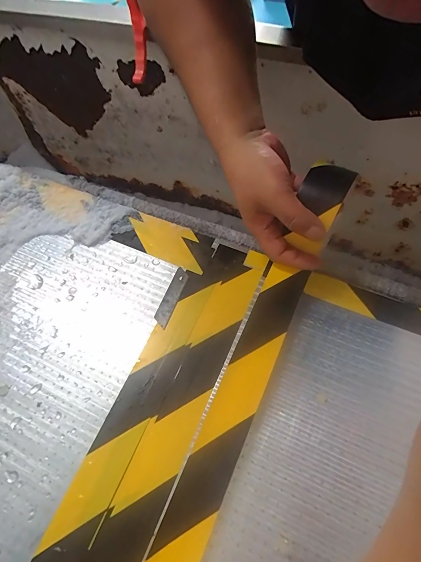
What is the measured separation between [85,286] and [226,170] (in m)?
0.211

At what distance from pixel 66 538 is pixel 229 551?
0.447 feet

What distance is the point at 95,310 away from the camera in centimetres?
35.7

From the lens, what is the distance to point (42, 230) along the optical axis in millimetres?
408

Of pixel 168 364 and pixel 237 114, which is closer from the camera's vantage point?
pixel 237 114

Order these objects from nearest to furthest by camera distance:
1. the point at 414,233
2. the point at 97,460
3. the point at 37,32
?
1. the point at 97,460
2. the point at 37,32
3. the point at 414,233

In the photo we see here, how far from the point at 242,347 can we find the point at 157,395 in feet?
0.322

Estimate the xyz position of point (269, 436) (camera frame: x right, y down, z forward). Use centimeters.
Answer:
(5.5, 14.4, 28.9)

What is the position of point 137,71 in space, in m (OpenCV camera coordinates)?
(-0.086, -0.248, 0.369)

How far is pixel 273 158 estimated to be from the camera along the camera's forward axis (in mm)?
277

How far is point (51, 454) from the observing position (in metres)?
0.292

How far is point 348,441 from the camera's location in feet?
0.930

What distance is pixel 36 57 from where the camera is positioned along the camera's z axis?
457mm

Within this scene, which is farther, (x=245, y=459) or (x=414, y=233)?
(x=414, y=233)

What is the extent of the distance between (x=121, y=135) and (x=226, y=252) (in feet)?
1.081

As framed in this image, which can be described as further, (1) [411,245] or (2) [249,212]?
(1) [411,245]

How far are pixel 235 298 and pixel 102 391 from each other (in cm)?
16.9

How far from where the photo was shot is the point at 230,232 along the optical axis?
1.346 ft

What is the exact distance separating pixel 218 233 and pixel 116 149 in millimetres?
310

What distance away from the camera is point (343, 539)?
0.252 m

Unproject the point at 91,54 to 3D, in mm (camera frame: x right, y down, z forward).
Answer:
(-164, -312, 429)

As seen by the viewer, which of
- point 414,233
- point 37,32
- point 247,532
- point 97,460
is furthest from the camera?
point 414,233

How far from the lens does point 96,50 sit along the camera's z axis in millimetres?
423
